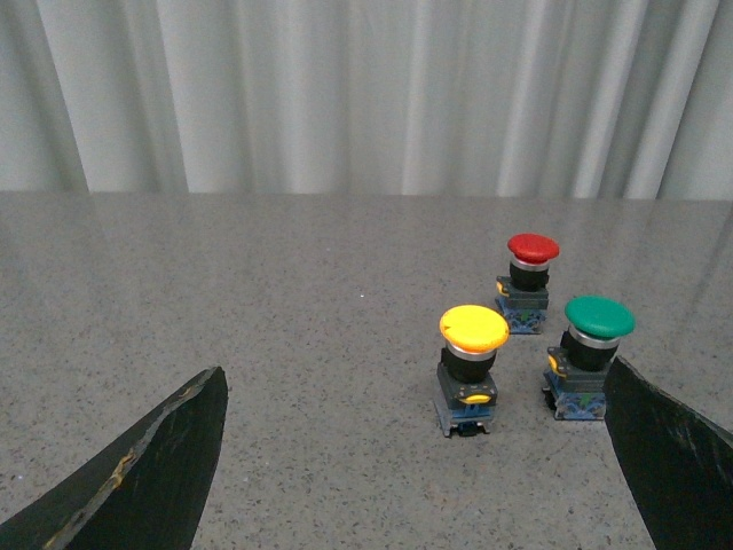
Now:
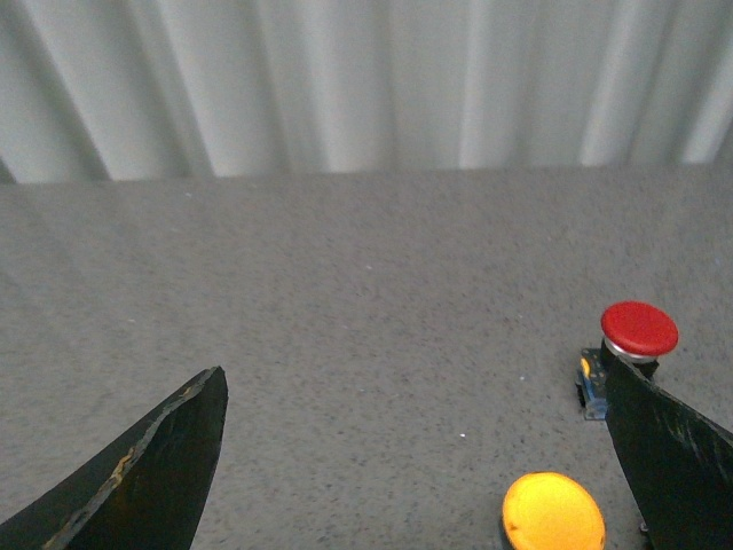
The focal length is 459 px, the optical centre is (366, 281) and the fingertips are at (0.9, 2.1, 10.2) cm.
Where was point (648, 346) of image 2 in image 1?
[541, 255]
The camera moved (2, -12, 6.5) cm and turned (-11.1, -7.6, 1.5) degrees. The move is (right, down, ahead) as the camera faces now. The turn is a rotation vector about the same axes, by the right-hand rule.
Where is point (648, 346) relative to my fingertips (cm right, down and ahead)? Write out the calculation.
Match in image 1: (541, 255)
Lens distortion: small
Corrected for the turn = (541, 255) rotated by (11.1, 7.6, -1.5) degrees = (620, 153)
Parallax in y = 153 - 346 = -193 px
Pixels from centre = 153 - 281 = -128 px
Depth = (focal length * move down - pixels from centre * move ahead) / parallax = (459 * (-12) - (-128) * 6.5) / (-193) = (-5508 - (-832)) / (-193) = -4676 / (-193) = 24.2 cm
Right of the camera: about 15.1 cm
Down from the camera: about 3.5 cm
Offset = (right, down, depth) - fingertips = (15.1, 3.5, 24.2) - (0.9, 2.1, 10.2) = (14.2, 1.4, 14.0) cm
Between the fingers? no
